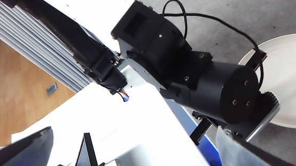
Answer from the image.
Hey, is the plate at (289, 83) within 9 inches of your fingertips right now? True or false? False.
